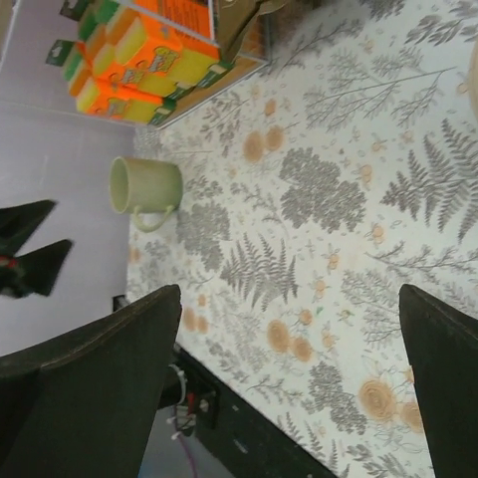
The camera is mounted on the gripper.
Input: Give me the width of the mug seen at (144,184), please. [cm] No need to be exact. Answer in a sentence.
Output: My estimate is 12 cm.
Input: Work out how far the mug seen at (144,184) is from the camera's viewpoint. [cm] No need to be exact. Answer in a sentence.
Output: That's 58 cm.
